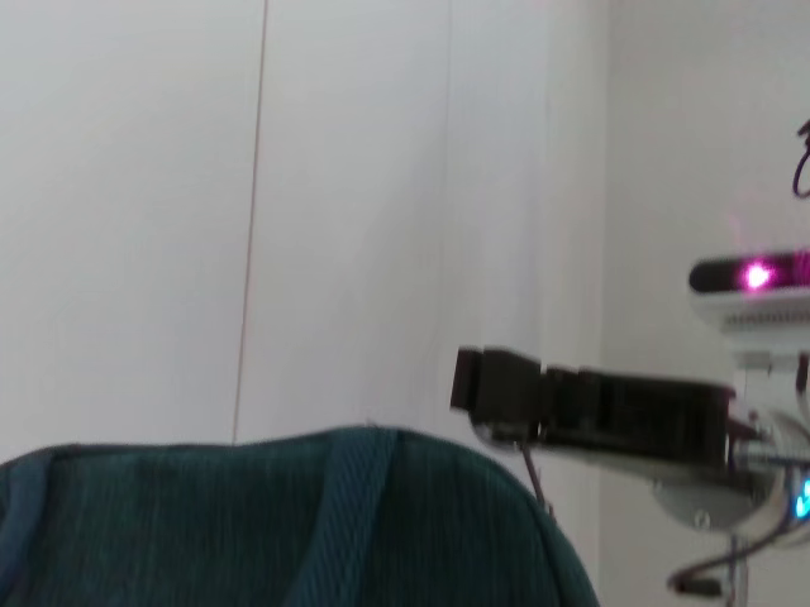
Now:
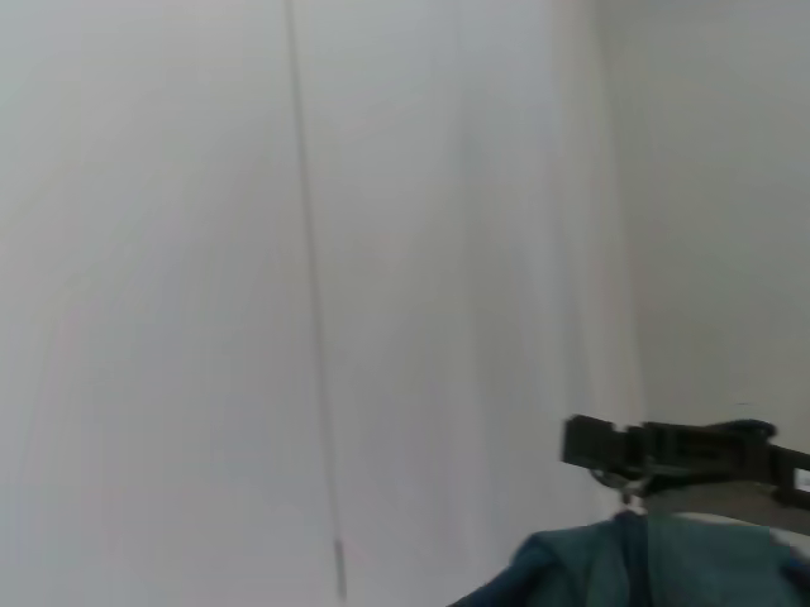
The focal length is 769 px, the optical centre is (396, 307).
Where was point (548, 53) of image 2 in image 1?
[541, 68]
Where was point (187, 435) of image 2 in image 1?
[90, 350]
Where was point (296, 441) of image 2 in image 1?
[205, 380]
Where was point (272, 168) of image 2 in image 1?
[219, 121]
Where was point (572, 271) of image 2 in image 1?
[536, 280]
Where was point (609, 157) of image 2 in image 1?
[595, 179]
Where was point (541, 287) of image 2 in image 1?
[497, 289]
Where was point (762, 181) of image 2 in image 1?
[740, 221]
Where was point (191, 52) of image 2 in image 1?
out of view
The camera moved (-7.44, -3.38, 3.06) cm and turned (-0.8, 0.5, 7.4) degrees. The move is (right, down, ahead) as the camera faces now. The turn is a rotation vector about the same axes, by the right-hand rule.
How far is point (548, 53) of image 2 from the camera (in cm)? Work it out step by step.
Match in image 1: (541, 68)
Lens distortion: small
With the camera's turn undone = (541, 68) rotated by (0.8, -0.5, -7.4) degrees = (502, 40)
Parallax in x = 502 − 548 = -46 px
Pixels from centre = 502 − 396 = 106 px
Depth = (focal length × move right − pixels from centre × move ahead) ÷ parallax = (769 × (-7.44) − 106 × 3.06) ÷ (-46) = (-5721.36 − 324.36) ÷ (-46) = -6045.72 ÷ (-46) = 131.4 cm
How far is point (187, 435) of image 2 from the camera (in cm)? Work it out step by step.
Match in image 1: (90, 350)
Lens distortion: small
With the camera's turn undone = (90, 350) rotated by (0.8, -0.5, -7.4) degrees = (90, 379)
Parallax in x = 90 − 187 = -97 px
Pixels from centre = 90 − 396 = -306 px
Depth = (focal length × move right − pixels from centre × move ahead) ÷ parallax = (769 × (-7.44) − (-306) × 3.06) ÷ (-97) = (-5721.36 − (-936.36)) ÷ (-97) = -4785 ÷ (-97) = 49.3 cm
